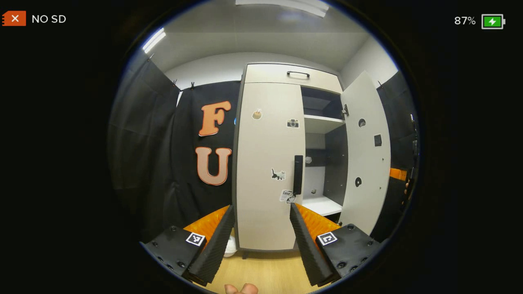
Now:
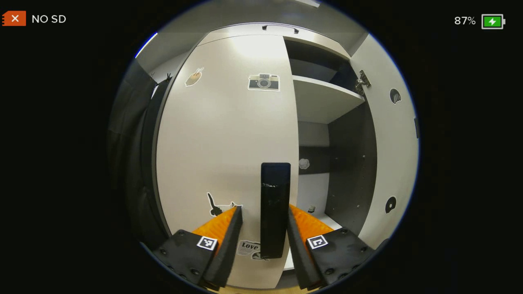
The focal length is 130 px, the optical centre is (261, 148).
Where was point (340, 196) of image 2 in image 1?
[331, 181]
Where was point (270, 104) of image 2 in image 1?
[294, 133]
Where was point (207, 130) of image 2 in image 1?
[268, 143]
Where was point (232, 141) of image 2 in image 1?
[279, 148]
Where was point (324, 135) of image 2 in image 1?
[322, 141]
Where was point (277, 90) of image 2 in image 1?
[297, 126]
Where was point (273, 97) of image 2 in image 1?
[295, 129]
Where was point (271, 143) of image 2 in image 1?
[294, 149]
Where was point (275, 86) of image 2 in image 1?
[296, 124]
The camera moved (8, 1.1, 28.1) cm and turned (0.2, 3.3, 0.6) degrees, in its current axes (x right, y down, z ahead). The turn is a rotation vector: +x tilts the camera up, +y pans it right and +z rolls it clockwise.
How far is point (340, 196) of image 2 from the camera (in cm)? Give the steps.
In image 1: (331, 181)
Lens distortion: too large to triangulate
Depth ~ 36.5 cm
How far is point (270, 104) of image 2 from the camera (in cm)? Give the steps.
In image 1: (294, 133)
Lens distortion: too large to triangulate
Depth ~ 18.4 cm
